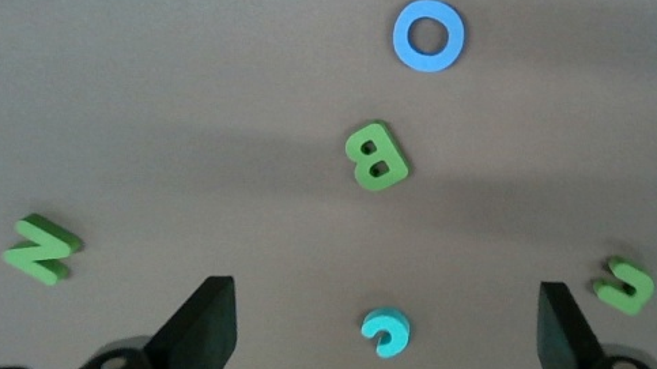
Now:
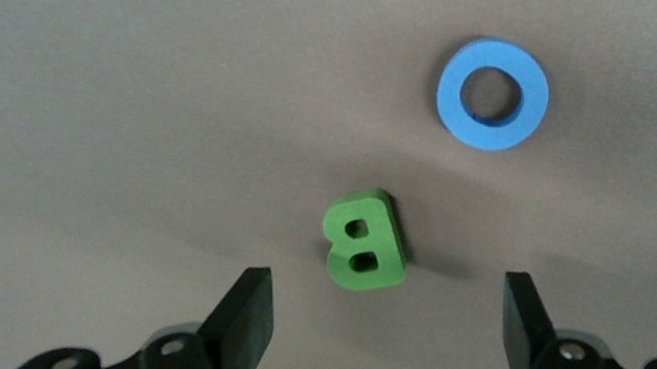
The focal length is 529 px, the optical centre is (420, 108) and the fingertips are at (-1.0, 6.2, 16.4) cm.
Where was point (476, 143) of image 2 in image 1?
[427, 68]
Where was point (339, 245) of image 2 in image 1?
[360, 162]
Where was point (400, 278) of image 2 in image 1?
[406, 173]
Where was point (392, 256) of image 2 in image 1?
[396, 160]
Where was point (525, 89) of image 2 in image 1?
[447, 25]
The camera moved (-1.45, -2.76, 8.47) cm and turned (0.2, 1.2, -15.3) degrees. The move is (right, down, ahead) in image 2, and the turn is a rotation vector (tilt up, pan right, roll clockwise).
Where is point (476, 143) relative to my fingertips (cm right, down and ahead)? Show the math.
Match in image 1: (427, 68)
Lens distortion: small
Corrected for the turn = (427, 68) rotated by (-0.2, -1.2, 15.3) degrees = (426, 72)
Parallax in y = 72 - 143 = -71 px
Pixels from centre = 72 - 108 = -36 px
Depth = (focal length * move down - pixels from centre * move ahead) / parallax = (529 * (-2.76) - (-36) * 8.47) / (-71) = (-1460.04 - (-304.92)) / (-71) = -1155.12 / (-71) = 16.3 cm
Right of the camera = (x - centre x) * depth / focal length = (476 - 420) * 16.3 / 529 = 1.7 cm
Down from the camera = (y - centre y) * depth / focal length = (143 - 108) * 16.3 / 529 = 1.1 cm
From the fingertips = (right, down, depth) - fingertips = (1.7, 1.1, 16.3) - (-1.0, 6.2, 16.4) = (2.7, -5.1, -0.1) cm
Is that point where the fingertips would close? no
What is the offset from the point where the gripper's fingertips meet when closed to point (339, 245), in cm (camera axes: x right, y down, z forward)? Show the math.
Match in image 1: (360, 162)
Lens distortion: small
Corrected for the turn = (360, 162) rotated by (-0.2, -1.2, 15.3) degrees = (336, 145)
Parallax in y = 145 - 245 = -100 px
Pixels from centre = 145 - 108 = 37 px
Depth = (focal length * move down - pixels from centre * move ahead) / parallax = (529 * (-2.76) - 37 * 8.47) / (-100) = (-1460.04 - 313.39) / (-100) = -1773.43 / (-100) = 17.7 cm
Right of the camera = (x - centre x) * depth / focal length = (339 - 420) * 17.7 / 529 = -2.7 cm
Down from the camera = (y - centre y) * depth / focal length = (245 - 108) * 17.7 / 529 = 4.6 cm
From the fingertips = (right, down, depth) - fingertips = (-2.7, 4.6, 17.7) - (-1.0, 6.2, 16.4) = (-1.7, -1.6, 1.3) cm
Is that point where the fingertips would close? maybe
